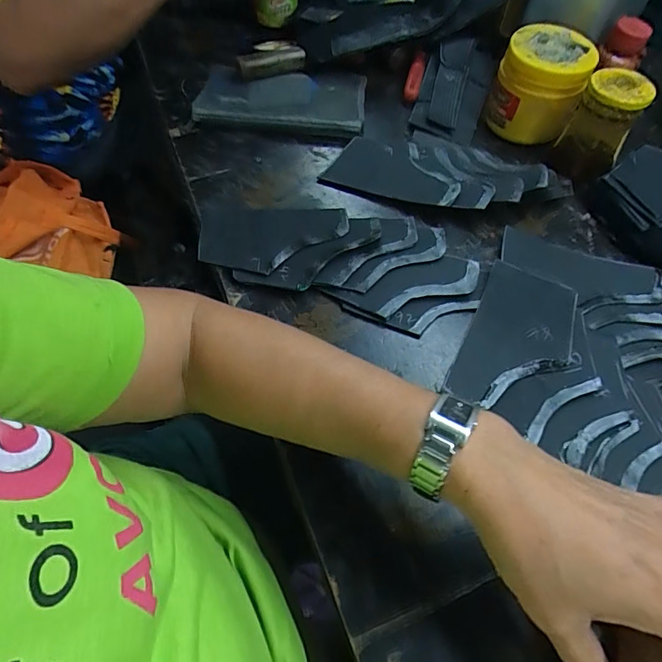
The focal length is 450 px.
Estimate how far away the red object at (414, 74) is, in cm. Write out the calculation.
Edge pixels: (421, 51), (407, 103)
True span ~ 7.0 cm
Apparent span = sqrt((421 - 407)**2 + (103 - 51)**2) = 54 px
Distance from the camera = focal length * true span / apparent span = 450 * 7.0 / 54 = 58.3 cm
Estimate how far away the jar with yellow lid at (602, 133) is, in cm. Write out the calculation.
Edge pixels: (637, 71), (568, 177)
True span ~ 13.2 cm
Apparent span = sqrt((637 - 568)**2 + (177 - 71)**2) = 126 px
Distance from the camera = focal length * true span / apparent span = 450 * 13.2 / 126 = 47.1 cm
